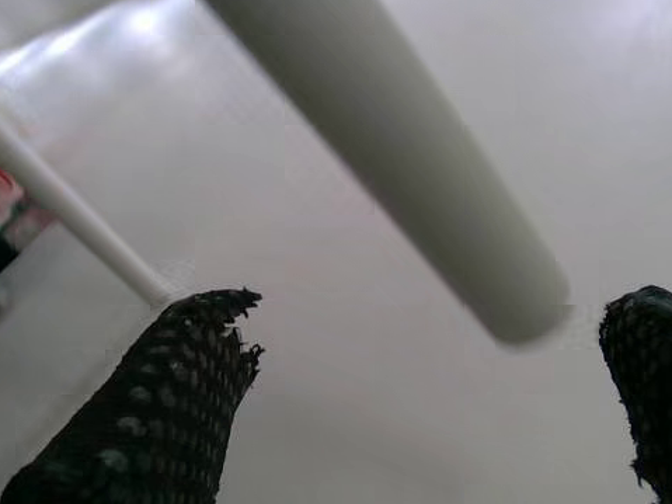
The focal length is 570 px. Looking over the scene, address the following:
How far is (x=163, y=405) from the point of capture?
68mm

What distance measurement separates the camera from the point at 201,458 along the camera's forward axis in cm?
7.4

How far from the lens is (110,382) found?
7.1cm

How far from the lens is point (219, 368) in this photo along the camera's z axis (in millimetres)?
82

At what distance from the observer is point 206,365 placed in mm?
79

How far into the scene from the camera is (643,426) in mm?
80

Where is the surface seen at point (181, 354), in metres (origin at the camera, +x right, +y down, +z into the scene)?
(-0.020, 0.013, 0.075)

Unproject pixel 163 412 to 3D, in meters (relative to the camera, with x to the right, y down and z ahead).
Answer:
(-0.020, 0.019, 0.068)

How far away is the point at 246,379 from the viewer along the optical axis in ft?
0.301

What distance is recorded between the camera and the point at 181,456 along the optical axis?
0.227 feet

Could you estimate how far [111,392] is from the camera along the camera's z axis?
6.8 centimetres
